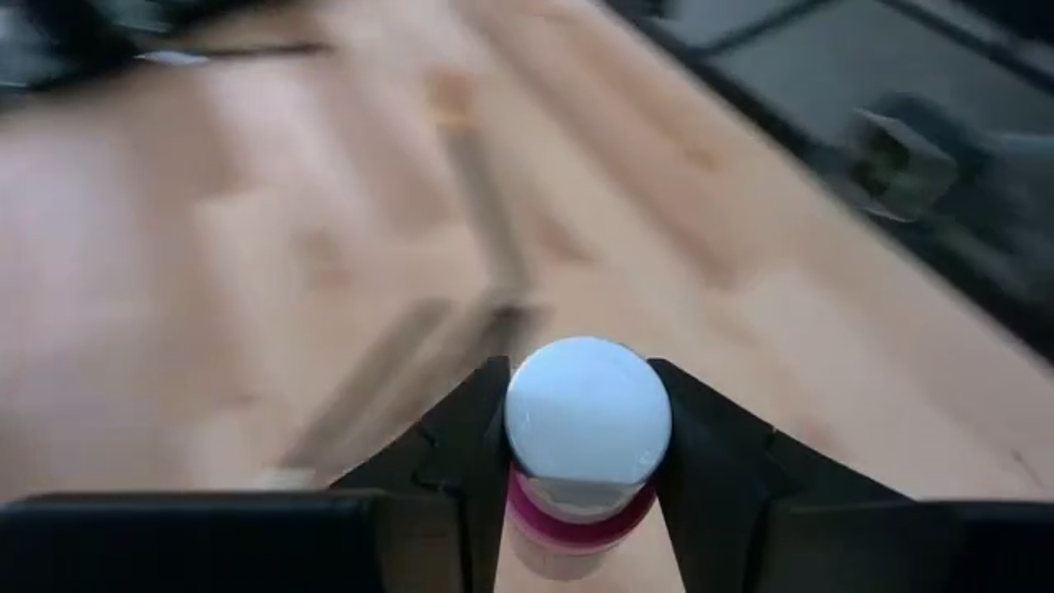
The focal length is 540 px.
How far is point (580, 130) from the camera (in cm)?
34.6
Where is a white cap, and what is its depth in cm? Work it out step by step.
Position in the image: (587, 402)
Endpoints: (515, 451), (668, 400)
Span in the image = sqrt((668 - 515)**2 + (451 - 400)**2) = 161 px
Physical span ~ 2.7 cm
Distance = focal length * physical span / span in the image = 540 * 2.7 / 161 = 9.1 cm
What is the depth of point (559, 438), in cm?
8.3
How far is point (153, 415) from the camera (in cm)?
26.7
